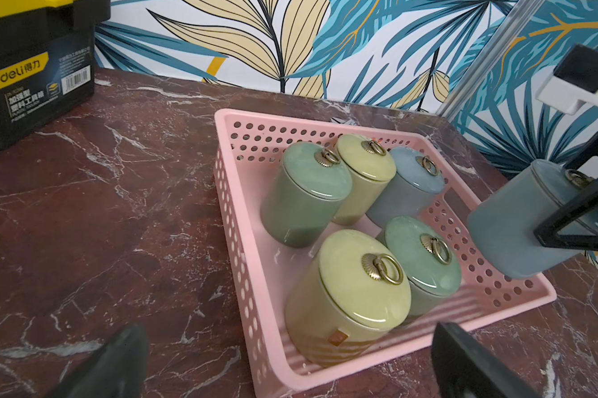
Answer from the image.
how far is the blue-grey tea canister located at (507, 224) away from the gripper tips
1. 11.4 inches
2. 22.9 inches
1
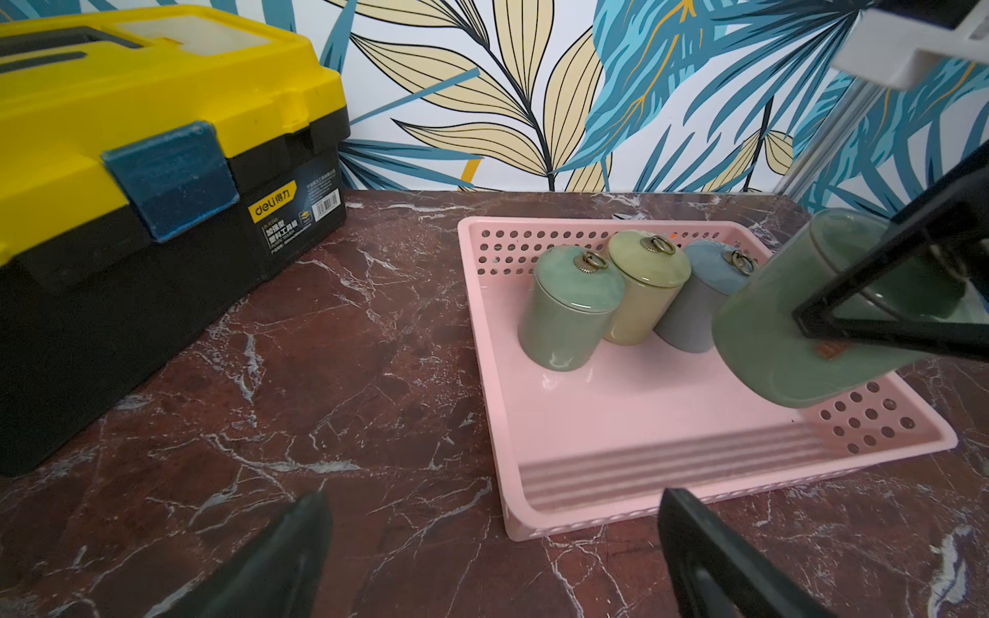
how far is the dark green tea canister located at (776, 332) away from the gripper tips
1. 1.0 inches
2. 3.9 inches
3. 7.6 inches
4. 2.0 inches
3
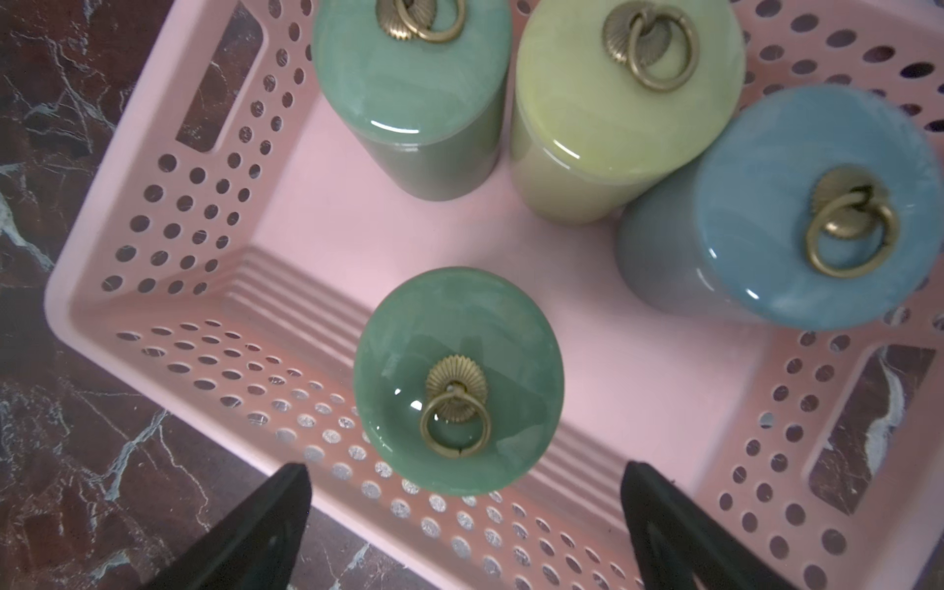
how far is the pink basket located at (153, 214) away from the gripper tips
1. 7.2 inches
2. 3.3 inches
1
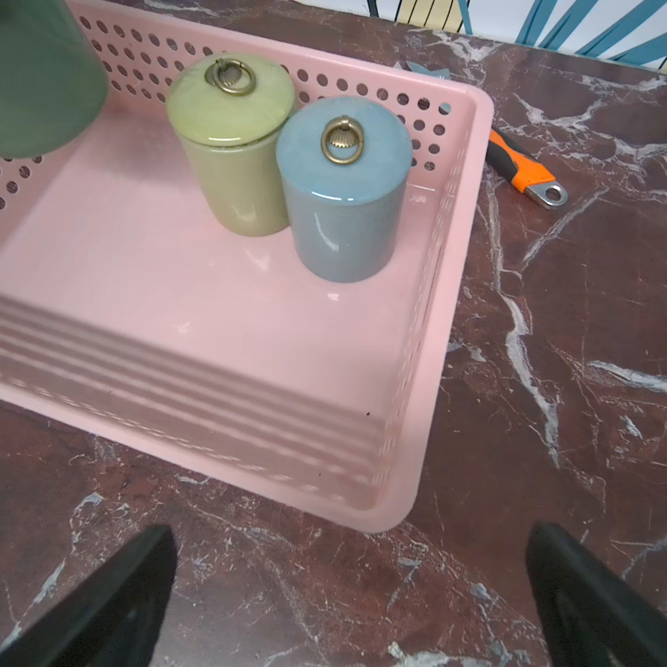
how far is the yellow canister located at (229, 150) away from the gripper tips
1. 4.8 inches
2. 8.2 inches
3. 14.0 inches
2
